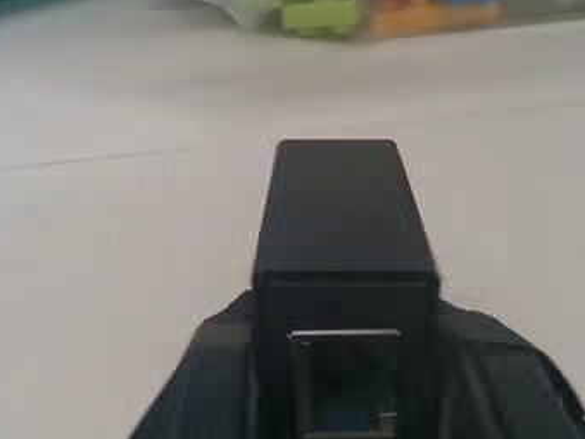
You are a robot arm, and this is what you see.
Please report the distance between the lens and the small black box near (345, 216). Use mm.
It's 92 millimeters away.

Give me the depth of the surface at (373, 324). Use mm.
Roughly 76 millimeters from the viewpoint.

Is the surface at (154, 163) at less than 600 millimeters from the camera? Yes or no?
Yes.

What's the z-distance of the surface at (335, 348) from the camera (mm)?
Its depth is about 76 millimeters.

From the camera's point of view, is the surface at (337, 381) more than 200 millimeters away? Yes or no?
No.

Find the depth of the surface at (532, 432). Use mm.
It's 62 millimeters away.

